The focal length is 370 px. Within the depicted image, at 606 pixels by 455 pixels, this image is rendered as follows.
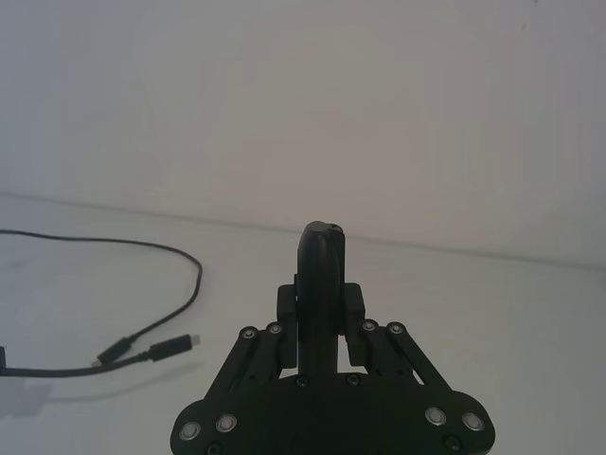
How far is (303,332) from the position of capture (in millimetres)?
159

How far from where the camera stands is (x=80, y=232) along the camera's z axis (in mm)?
563

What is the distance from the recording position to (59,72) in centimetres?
59.9

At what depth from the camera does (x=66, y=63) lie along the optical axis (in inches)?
23.14

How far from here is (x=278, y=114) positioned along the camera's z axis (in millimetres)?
542

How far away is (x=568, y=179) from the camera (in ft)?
1.577

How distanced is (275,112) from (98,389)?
40.5cm

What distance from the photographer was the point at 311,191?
0.588m

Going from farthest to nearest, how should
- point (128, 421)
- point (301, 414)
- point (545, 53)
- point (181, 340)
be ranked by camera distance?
point (545, 53) → point (181, 340) → point (128, 421) → point (301, 414)

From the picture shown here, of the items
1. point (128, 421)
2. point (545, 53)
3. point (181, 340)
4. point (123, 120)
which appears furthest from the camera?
point (123, 120)

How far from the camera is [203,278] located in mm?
457

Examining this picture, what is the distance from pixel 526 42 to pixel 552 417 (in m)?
0.391

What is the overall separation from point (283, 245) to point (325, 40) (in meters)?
0.280

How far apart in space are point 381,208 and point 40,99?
603mm

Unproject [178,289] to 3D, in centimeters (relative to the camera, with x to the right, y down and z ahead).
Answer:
(-14.8, 7.3, 43.6)

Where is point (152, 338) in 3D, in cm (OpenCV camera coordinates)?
(-14.8, 10.9, 36.1)

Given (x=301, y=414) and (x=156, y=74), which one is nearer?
(x=301, y=414)

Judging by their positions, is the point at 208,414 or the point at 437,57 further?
the point at 437,57

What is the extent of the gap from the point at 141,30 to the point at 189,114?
13.2 centimetres

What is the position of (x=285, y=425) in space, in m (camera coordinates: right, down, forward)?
(-0.005, 0.053, 0.099)

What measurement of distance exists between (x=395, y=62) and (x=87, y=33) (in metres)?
0.460

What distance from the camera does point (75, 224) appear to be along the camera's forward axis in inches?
23.14

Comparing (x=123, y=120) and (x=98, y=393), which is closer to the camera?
(x=98, y=393)
